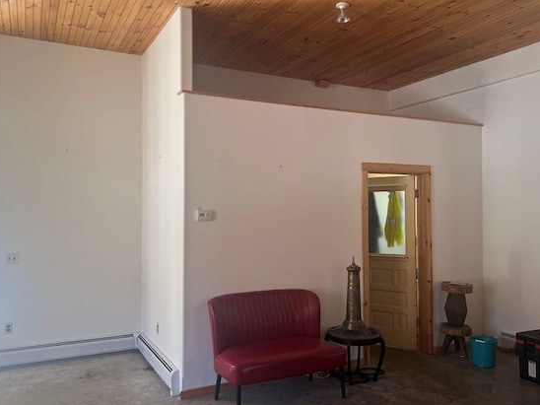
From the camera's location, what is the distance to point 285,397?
3.76 m

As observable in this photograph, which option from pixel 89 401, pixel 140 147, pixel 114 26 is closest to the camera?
pixel 89 401

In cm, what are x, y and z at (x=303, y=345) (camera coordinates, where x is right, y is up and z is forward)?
(28, -117, 376)

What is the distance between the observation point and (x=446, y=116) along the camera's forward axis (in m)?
5.84

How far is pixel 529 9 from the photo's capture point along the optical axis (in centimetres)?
404

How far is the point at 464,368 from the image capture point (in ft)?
14.7

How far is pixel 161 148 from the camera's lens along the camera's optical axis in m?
4.46

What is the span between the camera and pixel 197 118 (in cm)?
383

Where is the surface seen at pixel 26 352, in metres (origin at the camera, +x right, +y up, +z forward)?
(-2.41, -1.48, 4.56)

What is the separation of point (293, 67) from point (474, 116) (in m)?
2.25

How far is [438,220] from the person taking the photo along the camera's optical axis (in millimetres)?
5047

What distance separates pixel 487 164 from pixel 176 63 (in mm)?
3649

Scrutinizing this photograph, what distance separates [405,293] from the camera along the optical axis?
203 inches

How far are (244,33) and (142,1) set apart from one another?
1103 mm

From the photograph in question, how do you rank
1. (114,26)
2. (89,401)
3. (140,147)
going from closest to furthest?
(89,401) < (114,26) < (140,147)

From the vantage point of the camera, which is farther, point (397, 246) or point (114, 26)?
point (397, 246)

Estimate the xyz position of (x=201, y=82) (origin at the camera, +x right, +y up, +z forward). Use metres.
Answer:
(-0.83, 1.45, 5.58)

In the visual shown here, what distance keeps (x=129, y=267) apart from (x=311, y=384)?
2361 millimetres

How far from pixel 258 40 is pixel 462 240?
10.3 feet

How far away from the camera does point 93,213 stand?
16.2 ft

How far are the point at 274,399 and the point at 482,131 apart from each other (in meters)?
3.82

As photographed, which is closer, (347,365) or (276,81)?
(347,365)
